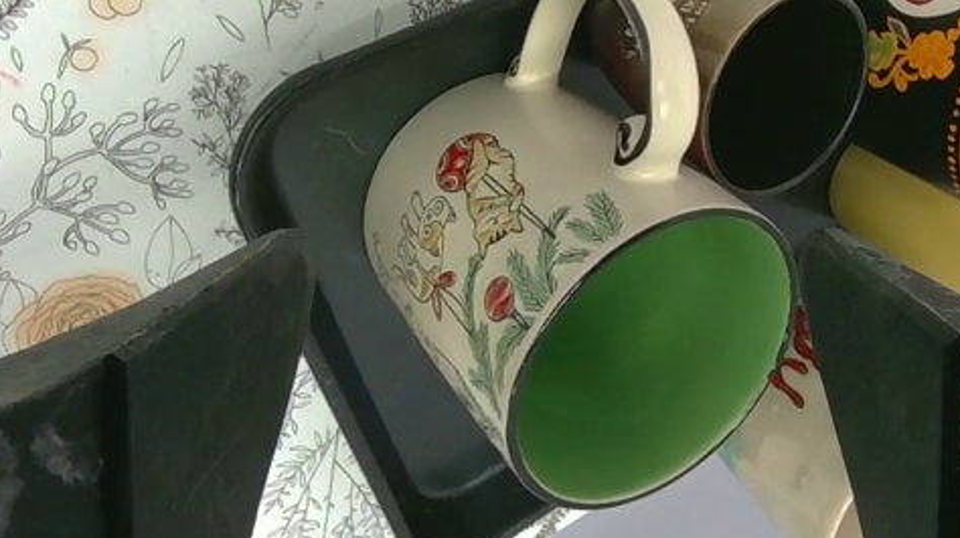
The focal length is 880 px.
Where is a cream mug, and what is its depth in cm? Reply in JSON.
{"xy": [584, 265], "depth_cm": 22.1}
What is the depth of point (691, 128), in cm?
23.7
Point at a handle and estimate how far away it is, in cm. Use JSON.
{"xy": [655, 134], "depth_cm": 23.3}
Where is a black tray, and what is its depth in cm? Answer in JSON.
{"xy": [314, 138], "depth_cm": 28.6}
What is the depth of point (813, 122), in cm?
28.7
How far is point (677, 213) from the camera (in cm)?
22.9
